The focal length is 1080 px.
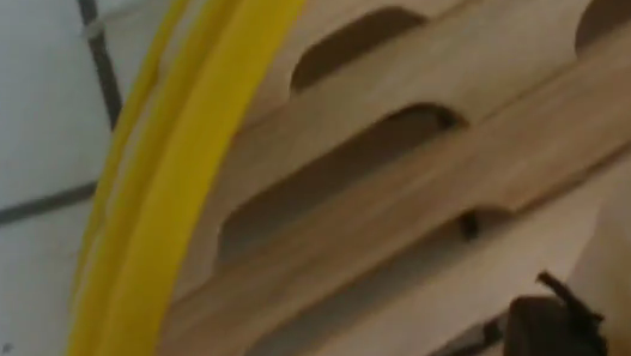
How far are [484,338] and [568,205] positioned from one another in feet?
0.073

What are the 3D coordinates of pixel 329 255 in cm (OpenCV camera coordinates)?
(0.2, 1.0, 14.6)

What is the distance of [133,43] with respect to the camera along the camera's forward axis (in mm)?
160

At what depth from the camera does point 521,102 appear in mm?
149

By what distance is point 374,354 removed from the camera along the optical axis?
0.150 m

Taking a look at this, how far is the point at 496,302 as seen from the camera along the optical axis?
6.02 inches

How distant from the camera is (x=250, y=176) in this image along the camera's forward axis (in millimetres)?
141

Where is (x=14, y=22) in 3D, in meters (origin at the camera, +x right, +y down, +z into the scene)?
(-0.044, -0.023, 0.156)

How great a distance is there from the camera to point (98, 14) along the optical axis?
159mm

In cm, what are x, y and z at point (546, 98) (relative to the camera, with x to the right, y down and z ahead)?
(3.2, -1.1, 15.0)

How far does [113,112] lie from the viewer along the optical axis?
16.1cm

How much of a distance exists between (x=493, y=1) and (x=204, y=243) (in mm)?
51

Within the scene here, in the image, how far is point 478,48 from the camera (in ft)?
0.482

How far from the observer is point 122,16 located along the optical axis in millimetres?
159
